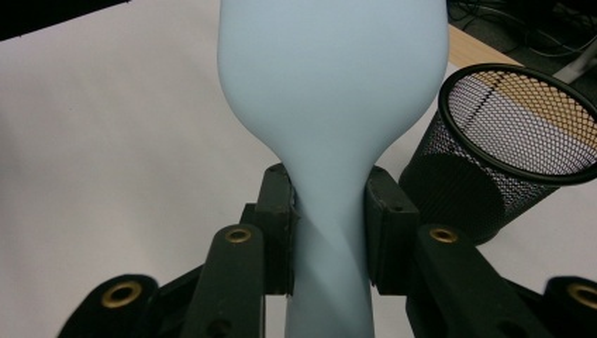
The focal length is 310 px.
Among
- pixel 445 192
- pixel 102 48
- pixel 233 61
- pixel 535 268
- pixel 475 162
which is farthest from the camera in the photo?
pixel 102 48

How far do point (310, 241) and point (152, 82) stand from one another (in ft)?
0.985

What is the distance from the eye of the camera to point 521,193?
16.1 cm

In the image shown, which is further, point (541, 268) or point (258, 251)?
point (541, 268)

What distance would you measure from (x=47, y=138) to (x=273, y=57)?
30.3 centimetres

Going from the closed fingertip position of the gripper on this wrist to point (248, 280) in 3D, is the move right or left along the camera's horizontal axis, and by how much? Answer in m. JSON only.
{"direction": "left", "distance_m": 0.018}

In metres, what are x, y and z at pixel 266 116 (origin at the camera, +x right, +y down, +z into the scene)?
(-0.008, -0.013, 0.078)

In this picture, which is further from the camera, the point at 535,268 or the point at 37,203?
the point at 37,203

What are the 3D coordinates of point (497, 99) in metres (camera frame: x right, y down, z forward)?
(0.137, -0.047, 0.208)

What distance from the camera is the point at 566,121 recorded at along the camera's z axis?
0.599 ft

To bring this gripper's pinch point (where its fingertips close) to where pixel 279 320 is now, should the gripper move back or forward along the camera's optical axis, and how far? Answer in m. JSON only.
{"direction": "forward", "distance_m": 0.087}

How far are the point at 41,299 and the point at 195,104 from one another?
0.194 metres

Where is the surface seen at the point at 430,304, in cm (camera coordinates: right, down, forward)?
(2.8, 2.9, 6.6)

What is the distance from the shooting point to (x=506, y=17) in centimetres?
154.8

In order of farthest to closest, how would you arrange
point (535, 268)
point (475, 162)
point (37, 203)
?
point (37, 203), point (535, 268), point (475, 162)

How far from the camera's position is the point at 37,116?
29.1cm

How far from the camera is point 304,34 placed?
2.74 inches

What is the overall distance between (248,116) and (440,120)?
0.451ft

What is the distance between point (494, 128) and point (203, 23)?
34.1cm

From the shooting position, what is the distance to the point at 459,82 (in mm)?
190

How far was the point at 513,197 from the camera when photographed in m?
0.167

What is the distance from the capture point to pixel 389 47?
2.76 inches

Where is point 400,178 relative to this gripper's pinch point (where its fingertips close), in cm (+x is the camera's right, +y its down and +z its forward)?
(7.7, 0.2, 14.3)

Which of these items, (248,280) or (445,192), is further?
(445,192)

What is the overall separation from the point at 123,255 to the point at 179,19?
0.300 m

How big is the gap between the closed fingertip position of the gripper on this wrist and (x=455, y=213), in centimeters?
13.3

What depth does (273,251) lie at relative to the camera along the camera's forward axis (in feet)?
0.245
